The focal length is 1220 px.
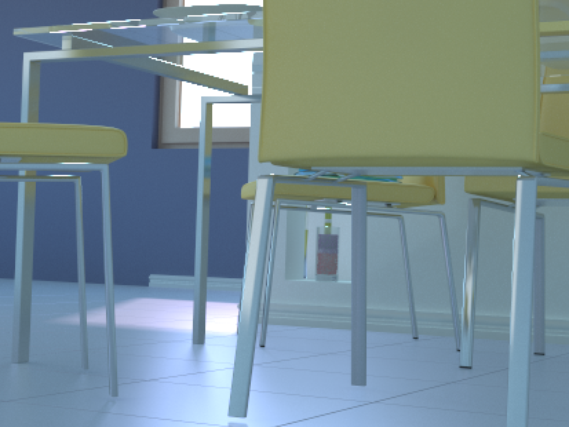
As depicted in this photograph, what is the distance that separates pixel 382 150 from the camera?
150cm

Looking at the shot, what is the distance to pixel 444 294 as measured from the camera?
329 cm

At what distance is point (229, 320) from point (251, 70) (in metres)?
1.31

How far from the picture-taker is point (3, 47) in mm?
6781

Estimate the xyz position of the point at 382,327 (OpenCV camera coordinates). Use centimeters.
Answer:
(27, 31, 335)

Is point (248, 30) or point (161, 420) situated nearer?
point (161, 420)

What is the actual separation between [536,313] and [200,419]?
137 cm

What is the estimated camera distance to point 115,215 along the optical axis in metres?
6.40

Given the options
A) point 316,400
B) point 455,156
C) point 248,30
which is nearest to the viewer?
point 455,156

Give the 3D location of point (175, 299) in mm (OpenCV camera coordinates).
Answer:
(-438, 346, 4890)

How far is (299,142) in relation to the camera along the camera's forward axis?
5.09 feet

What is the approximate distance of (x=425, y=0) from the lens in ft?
4.85

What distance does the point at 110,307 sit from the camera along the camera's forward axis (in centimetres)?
169

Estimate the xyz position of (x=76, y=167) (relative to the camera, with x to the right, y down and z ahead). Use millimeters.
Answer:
(-288, -64, 1679)

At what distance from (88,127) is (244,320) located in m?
0.36

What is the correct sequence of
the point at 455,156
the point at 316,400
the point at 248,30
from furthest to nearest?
the point at 248,30, the point at 316,400, the point at 455,156

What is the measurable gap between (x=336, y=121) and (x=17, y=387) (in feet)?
2.12

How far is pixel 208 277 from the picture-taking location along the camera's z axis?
6128 millimetres

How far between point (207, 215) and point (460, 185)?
2.78ft

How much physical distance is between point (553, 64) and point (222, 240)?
3925 millimetres

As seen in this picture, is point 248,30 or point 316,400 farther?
point 248,30

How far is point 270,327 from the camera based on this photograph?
11.1 feet
